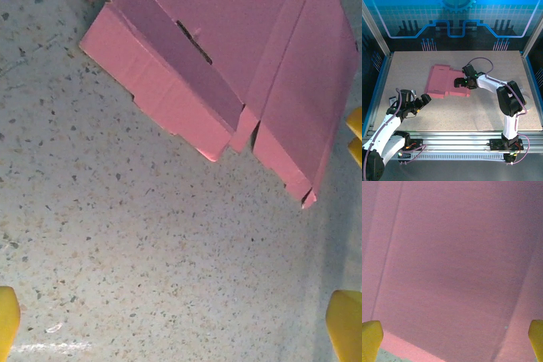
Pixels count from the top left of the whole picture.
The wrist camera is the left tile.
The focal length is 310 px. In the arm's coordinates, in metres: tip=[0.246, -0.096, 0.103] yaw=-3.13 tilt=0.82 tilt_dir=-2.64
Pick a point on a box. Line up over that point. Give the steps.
Box: at (230, 64)
Where the gripper would land: (48, 240)
Offset right in the image ~ 0.145 m
Offset up in the image ~ 0.114 m
Image right, in the arm's axes = (cos(yaw), sin(yaw)) = (cos(-3.13), sin(-3.13)) = (-1.000, -0.012)
Image up, in the arm's axes = (-sin(yaw), cos(yaw)) = (0.012, -1.000)
Move = offset right * image right + offset up * image up = 0.145 * (-1.000, -0.012) + 0.114 * (0.012, -1.000) = (-0.144, -0.116) m
New position = tip + move = (0.246, -0.096) + (-0.144, -0.116) = (0.102, -0.212) m
Distance to move = sqrt((-0.144)**2 + (-0.116)**2) = 0.185 m
Lined up before moving (within 0.02 m)? 0.185 >= 0.02, so no
